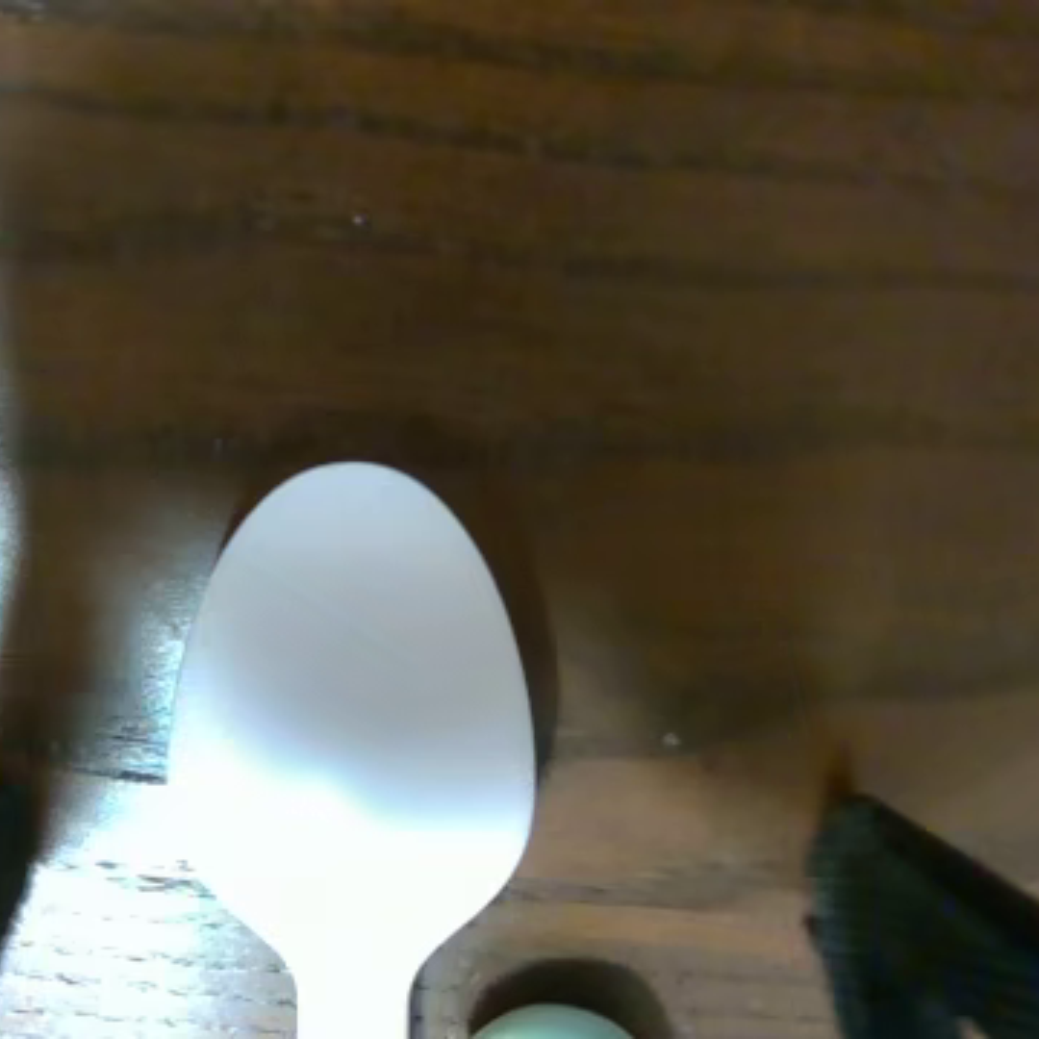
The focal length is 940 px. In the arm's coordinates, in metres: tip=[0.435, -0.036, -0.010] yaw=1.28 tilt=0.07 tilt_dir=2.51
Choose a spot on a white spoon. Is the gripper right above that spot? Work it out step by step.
White spoon: at (350, 754)
Where the gripper would land: (408, 859)
Gap right in the picture ≈ -0.006 m
Gap up in the picture ≈ 0.015 m
Picture right, in the arm's axes = (cos(yaw), sin(yaw)) = (cos(1.28), sin(1.28)) = (0.287, 0.958)
Picture up, in the arm's axes = (-sin(yaw), cos(yaw)) = (-0.958, 0.287)
Move = gap right × picture right + gap up × picture up = -0.006 × (0.287, 0.958) + 0.015 × (-0.958, 0.287) = (-0.016, -0.001) m
Goal = tip + move = (0.435, -0.036) + (-0.016, -0.001) = (0.419, -0.037) m
Distance to move = √((-0.016)² + (-0.001)²) = 0.016 m
Lined up (within 0.02 m)? 0.016 < 0.02, so yes
